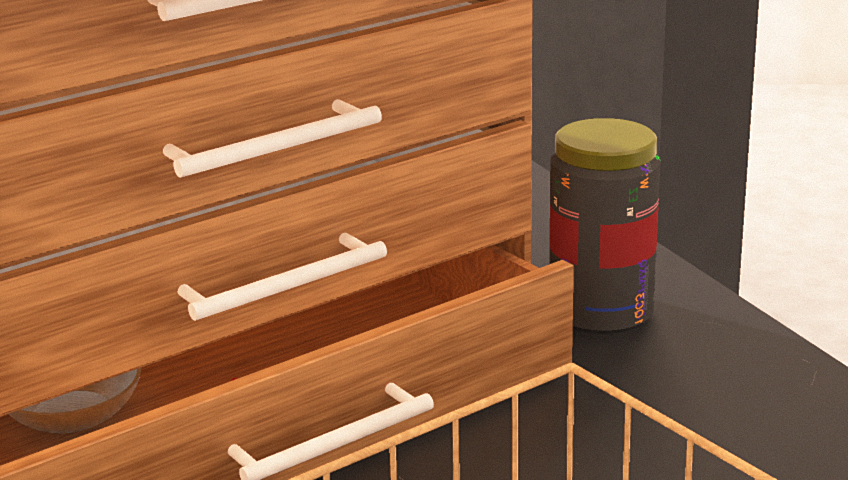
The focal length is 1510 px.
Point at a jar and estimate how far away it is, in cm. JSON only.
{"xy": [606, 220], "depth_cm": 113.2}
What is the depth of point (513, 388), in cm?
90.8
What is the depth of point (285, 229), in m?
0.976
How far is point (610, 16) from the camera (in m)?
2.429
